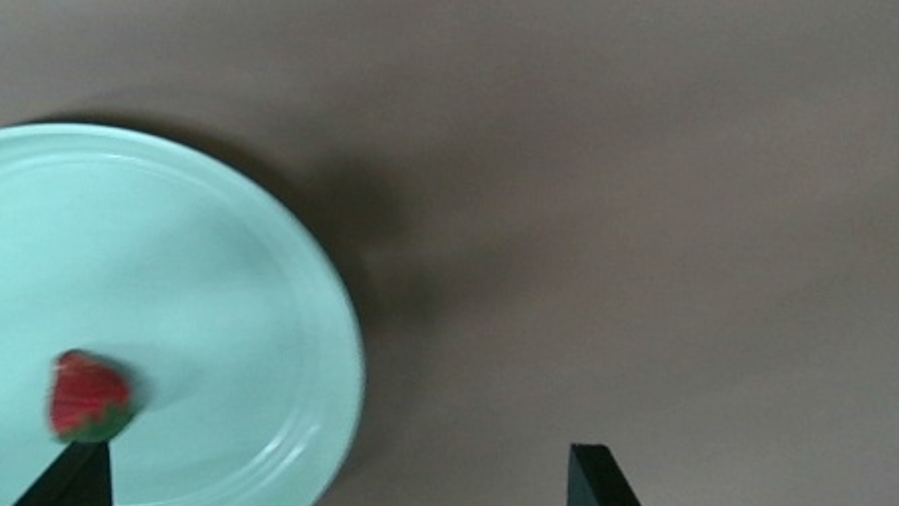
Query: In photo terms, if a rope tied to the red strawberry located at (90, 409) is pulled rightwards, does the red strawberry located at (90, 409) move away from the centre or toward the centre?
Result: toward the centre
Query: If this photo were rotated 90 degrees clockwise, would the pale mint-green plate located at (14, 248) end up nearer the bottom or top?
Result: top
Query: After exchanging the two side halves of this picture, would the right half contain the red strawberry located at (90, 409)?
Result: yes
